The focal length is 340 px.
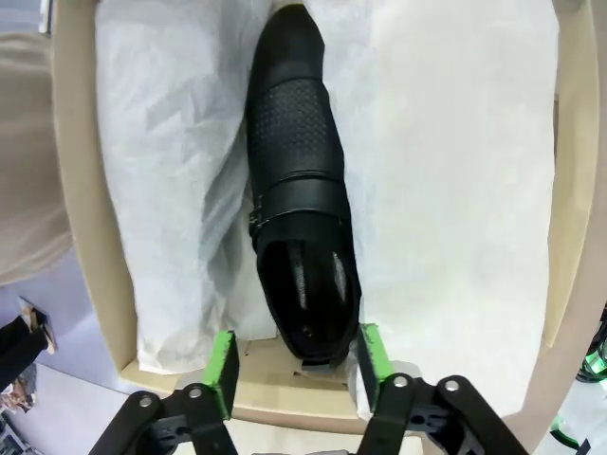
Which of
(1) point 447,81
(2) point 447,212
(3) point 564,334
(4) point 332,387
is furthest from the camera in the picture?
(3) point 564,334

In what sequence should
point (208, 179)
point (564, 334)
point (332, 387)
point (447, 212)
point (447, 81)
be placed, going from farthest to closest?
point (564, 334)
point (332, 387)
point (208, 179)
point (447, 212)
point (447, 81)

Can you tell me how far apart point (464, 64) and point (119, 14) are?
0.728 ft

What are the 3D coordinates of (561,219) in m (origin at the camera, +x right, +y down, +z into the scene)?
(0.242, -0.018, 0.258)

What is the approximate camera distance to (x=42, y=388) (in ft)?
6.959

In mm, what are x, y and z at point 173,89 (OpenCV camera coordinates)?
(-85, -98, 201)

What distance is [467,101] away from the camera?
0.171 meters

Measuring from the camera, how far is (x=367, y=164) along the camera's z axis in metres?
0.170

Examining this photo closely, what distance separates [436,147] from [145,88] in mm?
188

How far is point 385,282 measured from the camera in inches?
7.67

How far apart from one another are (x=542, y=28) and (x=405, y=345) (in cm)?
23.9

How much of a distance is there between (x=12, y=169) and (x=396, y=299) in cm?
48.3

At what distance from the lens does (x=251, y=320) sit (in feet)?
1.136

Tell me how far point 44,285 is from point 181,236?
215.6 centimetres

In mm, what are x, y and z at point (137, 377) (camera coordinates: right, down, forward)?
(-147, 124, 267)

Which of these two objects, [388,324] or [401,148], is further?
[388,324]

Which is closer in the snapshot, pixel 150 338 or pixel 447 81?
pixel 447 81

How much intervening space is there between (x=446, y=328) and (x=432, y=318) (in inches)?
0.61

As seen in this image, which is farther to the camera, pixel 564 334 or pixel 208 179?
pixel 564 334

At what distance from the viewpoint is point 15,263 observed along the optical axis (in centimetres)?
38.2

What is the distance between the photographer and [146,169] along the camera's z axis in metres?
0.221

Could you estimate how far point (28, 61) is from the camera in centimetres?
31.8

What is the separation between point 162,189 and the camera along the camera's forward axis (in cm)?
22.6
